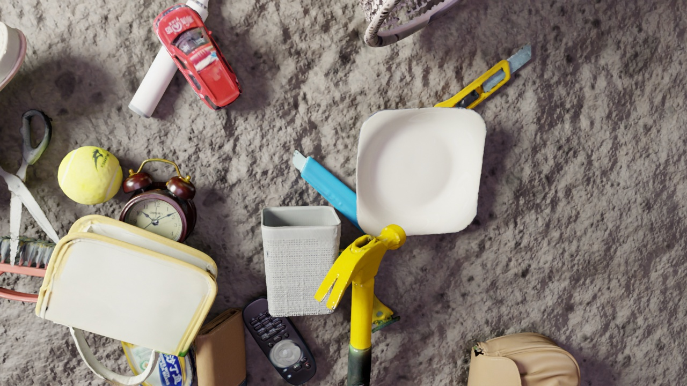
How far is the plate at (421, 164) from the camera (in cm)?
61.4
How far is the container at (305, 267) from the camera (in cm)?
59.5
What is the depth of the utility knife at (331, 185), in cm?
62.3
